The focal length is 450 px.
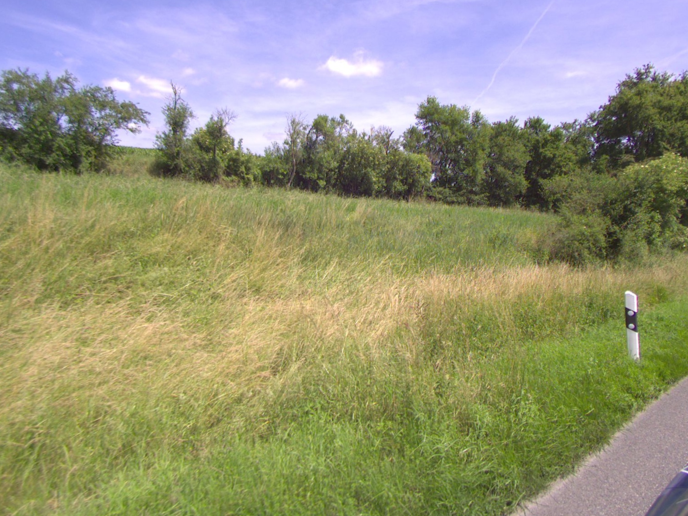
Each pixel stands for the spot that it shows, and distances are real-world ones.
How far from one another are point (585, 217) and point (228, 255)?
50.5ft

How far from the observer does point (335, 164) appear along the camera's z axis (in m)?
32.3

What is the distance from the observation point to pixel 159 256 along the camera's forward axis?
7443mm

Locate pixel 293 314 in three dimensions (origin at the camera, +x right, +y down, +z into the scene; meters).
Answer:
(-0.76, 0.82, 6.80)

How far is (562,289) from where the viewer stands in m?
9.75

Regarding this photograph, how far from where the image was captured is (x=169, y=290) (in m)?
7.13

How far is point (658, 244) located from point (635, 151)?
14005mm

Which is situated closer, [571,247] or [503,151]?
[571,247]

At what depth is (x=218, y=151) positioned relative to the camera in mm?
28485

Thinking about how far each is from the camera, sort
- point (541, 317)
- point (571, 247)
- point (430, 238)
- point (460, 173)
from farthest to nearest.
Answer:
point (460, 173), point (571, 247), point (430, 238), point (541, 317)

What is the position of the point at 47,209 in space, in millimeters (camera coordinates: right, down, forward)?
(-5055, -800, 7546)

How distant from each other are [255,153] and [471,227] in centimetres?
2136

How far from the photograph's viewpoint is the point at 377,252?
38.2 feet

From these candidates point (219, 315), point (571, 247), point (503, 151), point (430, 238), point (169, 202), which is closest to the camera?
point (219, 315)

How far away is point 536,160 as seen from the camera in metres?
51.3

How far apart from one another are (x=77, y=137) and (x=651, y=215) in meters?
29.8

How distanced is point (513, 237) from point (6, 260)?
15.6 metres

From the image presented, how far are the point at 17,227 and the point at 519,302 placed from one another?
27.1 ft

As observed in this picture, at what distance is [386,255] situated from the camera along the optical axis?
1118 centimetres

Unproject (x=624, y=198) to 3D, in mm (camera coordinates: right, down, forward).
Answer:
(11358, -2346, 18618)

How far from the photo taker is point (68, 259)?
22.8ft

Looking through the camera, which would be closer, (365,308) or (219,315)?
(219,315)

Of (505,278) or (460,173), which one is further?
(460,173)
